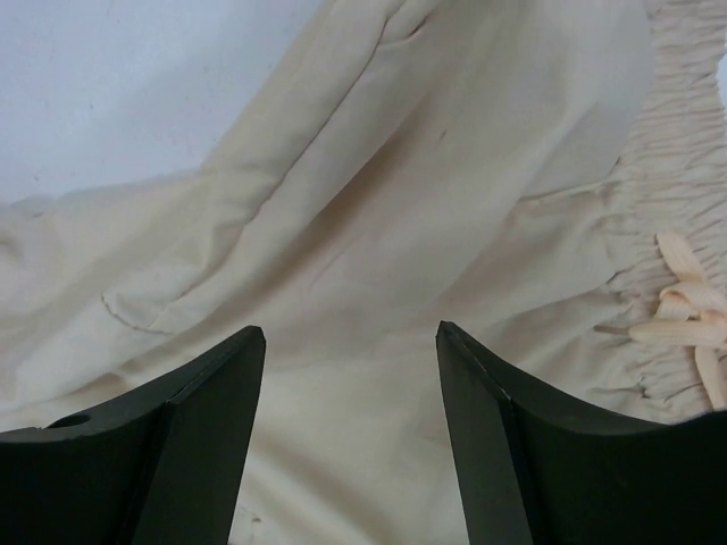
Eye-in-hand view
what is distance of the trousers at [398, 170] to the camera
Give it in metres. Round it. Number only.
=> 0.23
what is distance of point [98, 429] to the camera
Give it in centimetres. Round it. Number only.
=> 7
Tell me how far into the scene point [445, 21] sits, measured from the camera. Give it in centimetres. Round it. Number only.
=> 20
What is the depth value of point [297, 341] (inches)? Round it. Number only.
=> 11
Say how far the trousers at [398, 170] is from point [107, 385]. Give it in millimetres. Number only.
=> 256
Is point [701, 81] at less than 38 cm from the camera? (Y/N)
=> Y
